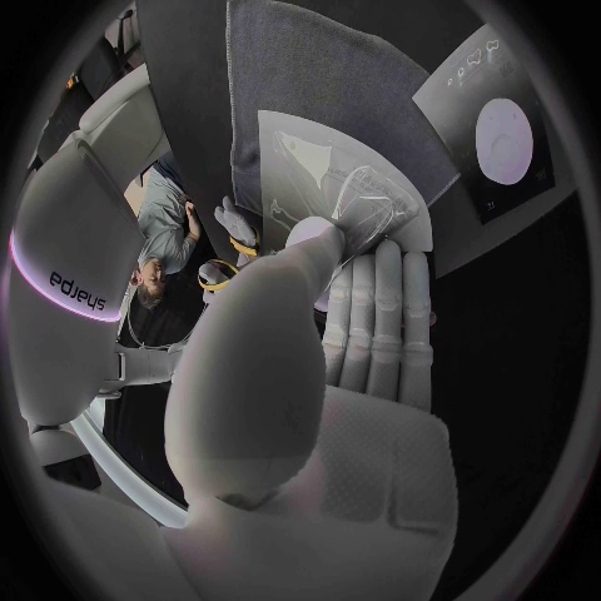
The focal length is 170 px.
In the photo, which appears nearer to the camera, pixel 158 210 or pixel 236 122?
pixel 236 122

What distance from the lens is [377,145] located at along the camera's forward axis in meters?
0.16

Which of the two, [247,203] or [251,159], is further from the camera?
[247,203]

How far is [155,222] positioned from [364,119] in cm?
115.1

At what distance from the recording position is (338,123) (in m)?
0.15

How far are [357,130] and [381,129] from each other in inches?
1.08

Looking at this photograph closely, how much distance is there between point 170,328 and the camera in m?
1.04

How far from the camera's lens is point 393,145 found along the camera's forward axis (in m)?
0.15

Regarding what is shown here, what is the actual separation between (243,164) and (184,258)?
103.0 centimetres

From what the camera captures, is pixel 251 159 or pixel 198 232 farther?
pixel 198 232

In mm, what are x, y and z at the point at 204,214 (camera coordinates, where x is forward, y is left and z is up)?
(405, 271, 191)

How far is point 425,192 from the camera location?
171 millimetres

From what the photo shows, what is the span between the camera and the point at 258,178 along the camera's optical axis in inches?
10.21

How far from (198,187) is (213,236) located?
18.3cm

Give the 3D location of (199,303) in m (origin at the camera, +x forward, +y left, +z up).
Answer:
(1.054, 0.711, -0.018)

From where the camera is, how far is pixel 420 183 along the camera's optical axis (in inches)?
6.54

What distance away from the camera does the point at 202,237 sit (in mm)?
1116

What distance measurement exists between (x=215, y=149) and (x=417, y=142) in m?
0.30

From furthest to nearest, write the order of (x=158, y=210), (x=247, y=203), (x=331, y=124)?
(x=158, y=210)
(x=247, y=203)
(x=331, y=124)

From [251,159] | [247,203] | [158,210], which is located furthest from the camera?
[158,210]

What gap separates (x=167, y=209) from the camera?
83.7 cm

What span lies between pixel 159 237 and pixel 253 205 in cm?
90.4

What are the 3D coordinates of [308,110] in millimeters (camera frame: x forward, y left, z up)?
(151, -8, 177)
